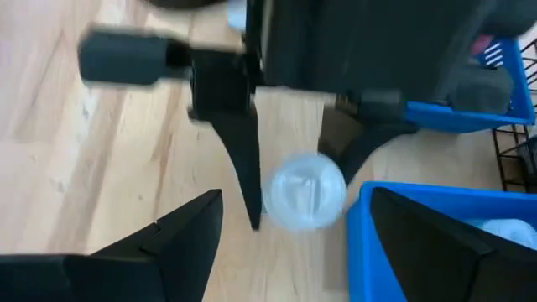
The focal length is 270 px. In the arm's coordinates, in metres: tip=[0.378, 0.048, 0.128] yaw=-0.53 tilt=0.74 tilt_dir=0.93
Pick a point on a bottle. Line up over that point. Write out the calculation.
Bottle: at (304, 192)
Spot straight below the gripper: (297, 198)
Offset right in the image ≈ 0.002 m
Offset up in the image ≈ 0.001 m
Image right, in the arm's axes = (cos(yaw), sin(yaw)) = (cos(-0.53), sin(-0.53)) = (0.863, -0.506)
Image up, in the arm's axes = (-sin(yaw), cos(yaw)) = (0.506, 0.863)
Move = offset right × image right + offset up × image up = 0.002 × (0.863, -0.506) + 0.001 × (0.506, 0.863) = (0.002, 0.000) m
Target = tip + move = (0.378, 0.048) + (0.002, 0.000) = (0.380, 0.048) m
Length of the move = √(0.002² + 0.000²) = 0.002 m
Lined up before the move (within 0.02 m)? 0.002 < 0.02, so yes
